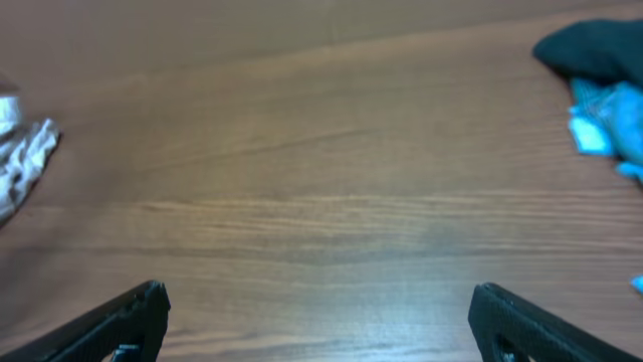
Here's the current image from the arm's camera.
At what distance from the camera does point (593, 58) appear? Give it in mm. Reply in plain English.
From the lens, point (593, 58) is about 395 mm away.
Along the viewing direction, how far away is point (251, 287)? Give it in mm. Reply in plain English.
The z-distance from the camera to point (251, 287) is 351 mm.
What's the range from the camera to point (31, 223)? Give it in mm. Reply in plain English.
Point (31, 223) lies at roughly 495 mm from the camera.
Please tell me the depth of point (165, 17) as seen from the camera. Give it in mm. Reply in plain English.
Point (165, 17) is at a depth of 650 mm.
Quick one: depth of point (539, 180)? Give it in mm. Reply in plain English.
The camera sees point (539, 180) at a depth of 359 mm.
